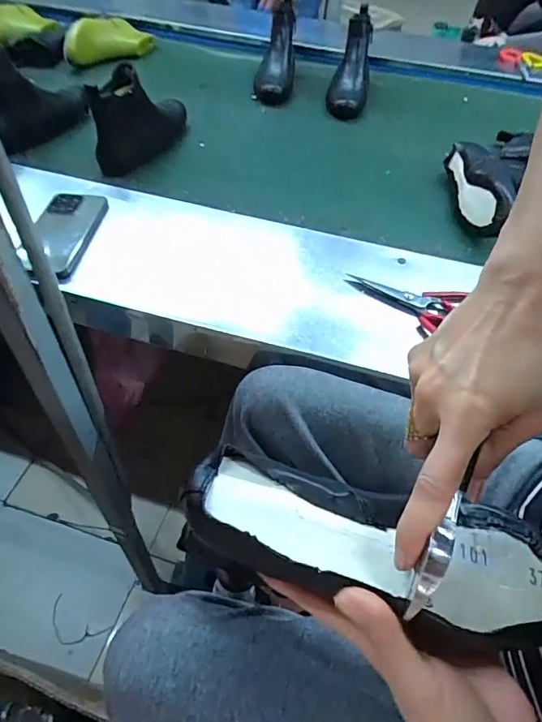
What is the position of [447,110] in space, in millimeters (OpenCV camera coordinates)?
(431, -612, 1139)

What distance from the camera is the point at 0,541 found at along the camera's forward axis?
112.2 centimetres

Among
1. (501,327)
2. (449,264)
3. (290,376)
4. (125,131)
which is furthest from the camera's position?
(125,131)

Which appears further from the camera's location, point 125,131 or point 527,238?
point 125,131

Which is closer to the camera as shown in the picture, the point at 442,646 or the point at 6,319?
the point at 442,646

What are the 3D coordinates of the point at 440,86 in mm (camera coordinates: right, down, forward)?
(416, -675, 1145)

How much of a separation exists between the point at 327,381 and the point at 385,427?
0.080m

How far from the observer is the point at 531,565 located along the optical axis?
0.279 meters

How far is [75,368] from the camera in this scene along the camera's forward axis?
0.503 meters

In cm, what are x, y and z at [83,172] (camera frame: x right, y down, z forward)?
(-32.3, -32.6, 80.6)

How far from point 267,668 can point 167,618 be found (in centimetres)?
8.5

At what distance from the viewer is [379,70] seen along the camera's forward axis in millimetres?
1143

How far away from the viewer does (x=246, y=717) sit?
31.8cm

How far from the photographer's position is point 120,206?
2.258 ft

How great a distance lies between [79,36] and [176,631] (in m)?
1.195

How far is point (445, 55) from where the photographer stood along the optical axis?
1168 millimetres

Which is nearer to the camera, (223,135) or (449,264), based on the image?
(449,264)

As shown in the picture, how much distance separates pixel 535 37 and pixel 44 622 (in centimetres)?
187.2

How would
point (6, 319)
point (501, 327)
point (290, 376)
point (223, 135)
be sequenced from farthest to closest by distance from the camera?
point (223, 135), point (290, 376), point (6, 319), point (501, 327)

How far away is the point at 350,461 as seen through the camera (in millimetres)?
465

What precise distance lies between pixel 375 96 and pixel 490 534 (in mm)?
1096

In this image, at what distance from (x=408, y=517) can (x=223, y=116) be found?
2.987ft

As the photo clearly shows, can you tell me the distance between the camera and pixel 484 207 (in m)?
0.687
